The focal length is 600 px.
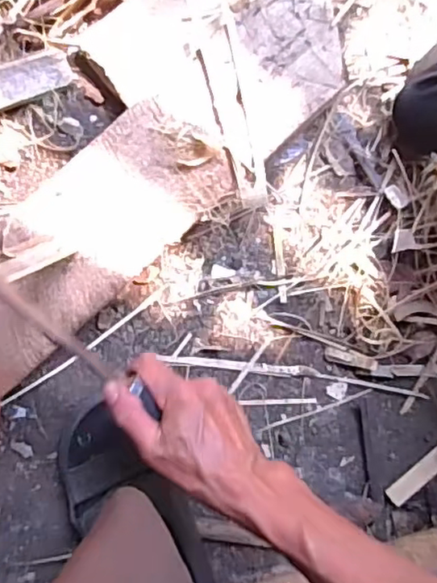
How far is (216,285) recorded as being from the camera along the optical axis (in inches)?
24.07

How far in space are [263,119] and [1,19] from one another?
270 millimetres

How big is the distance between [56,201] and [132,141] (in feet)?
0.29

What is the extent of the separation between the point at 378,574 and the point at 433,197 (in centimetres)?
37.7

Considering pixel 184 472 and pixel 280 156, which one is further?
pixel 280 156

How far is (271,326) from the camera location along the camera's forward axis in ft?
2.04

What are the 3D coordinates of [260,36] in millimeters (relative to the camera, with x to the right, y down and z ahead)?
(39, -237, 548)

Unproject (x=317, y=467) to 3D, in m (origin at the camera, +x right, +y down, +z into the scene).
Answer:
(0.101, 0.179, 0.630)

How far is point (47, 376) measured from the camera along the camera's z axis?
60.4 cm

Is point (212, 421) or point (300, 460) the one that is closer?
point (212, 421)

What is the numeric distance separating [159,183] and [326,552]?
0.34 m

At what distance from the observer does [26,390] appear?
60.0cm

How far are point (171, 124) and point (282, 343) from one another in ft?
0.81

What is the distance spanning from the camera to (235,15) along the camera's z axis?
55.5 cm

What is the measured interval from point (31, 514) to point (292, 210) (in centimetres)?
40.0

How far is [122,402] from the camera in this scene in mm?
442

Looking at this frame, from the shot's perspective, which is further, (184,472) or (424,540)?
(424,540)

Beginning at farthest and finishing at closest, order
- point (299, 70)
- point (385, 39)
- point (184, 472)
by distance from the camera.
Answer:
point (385, 39) → point (299, 70) → point (184, 472)

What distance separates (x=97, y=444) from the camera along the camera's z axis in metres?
0.58

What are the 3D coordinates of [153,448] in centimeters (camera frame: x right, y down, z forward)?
(-4.7, 11.2, 44.2)

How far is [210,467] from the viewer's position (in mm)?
435

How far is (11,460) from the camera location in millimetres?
607

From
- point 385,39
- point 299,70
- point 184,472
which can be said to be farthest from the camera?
point 385,39
